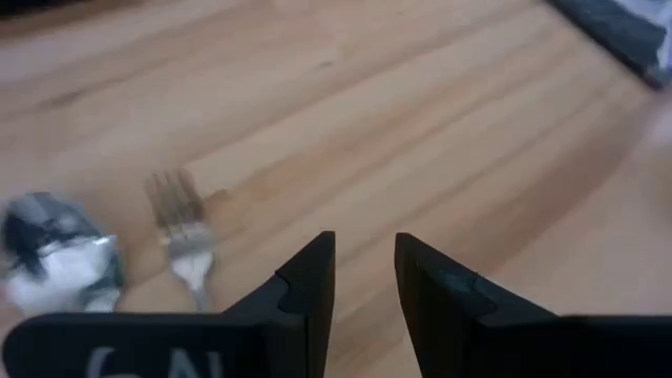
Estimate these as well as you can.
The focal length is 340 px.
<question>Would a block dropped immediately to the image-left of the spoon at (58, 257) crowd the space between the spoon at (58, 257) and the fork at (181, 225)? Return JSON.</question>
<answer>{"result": "no"}</answer>
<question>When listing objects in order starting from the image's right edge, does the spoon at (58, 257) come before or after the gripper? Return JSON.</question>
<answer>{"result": "after"}</answer>
